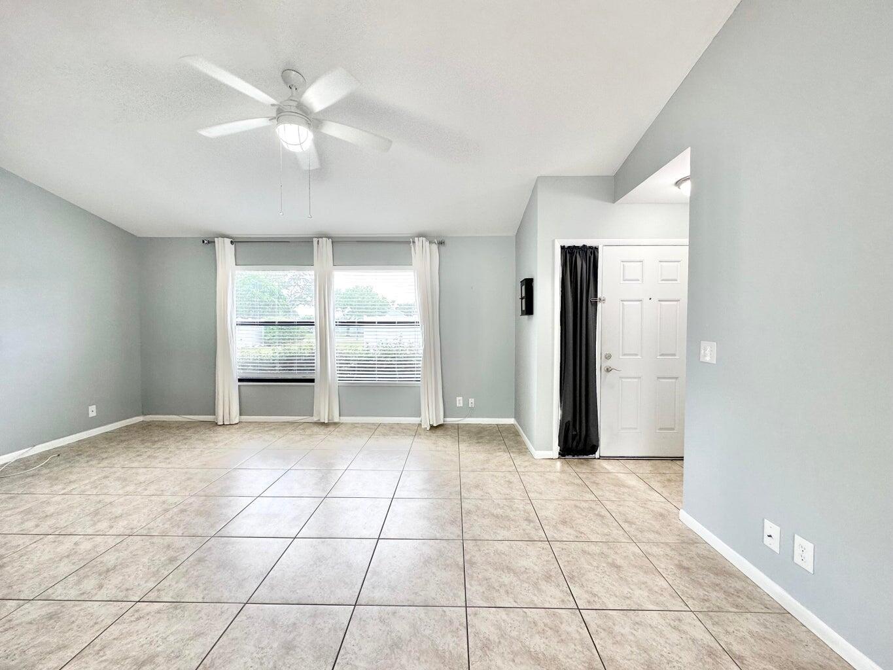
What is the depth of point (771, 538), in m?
1.717
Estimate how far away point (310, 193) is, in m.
2.318
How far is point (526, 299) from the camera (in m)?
3.651
